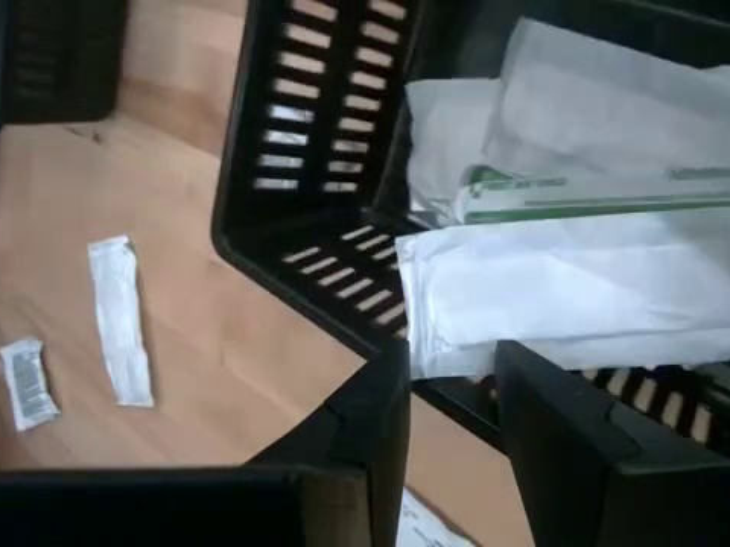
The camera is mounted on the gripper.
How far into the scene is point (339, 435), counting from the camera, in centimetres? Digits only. 6.5
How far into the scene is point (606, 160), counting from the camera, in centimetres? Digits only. 11.3
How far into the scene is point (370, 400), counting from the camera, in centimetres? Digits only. 7.5
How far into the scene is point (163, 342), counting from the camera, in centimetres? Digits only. 24.8
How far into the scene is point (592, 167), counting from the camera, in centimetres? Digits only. 11.5
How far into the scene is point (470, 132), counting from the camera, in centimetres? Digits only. 14.2
